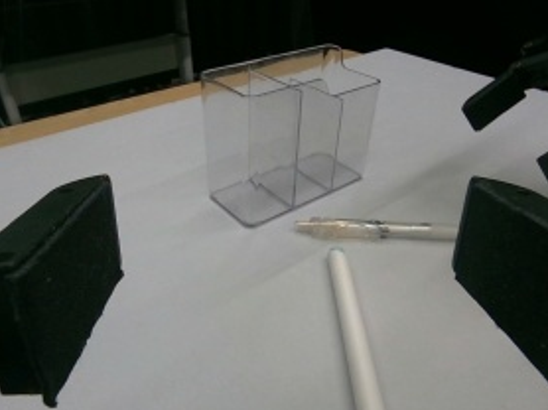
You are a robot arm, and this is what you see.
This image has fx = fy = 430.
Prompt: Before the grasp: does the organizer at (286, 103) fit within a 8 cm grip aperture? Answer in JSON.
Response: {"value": false}

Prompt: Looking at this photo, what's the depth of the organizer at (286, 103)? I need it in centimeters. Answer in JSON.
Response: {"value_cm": 27.7}

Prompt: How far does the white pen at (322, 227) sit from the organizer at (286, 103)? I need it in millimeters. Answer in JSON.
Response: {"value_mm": 93}

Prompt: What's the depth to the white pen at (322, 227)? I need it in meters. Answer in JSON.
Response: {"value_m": 0.312}

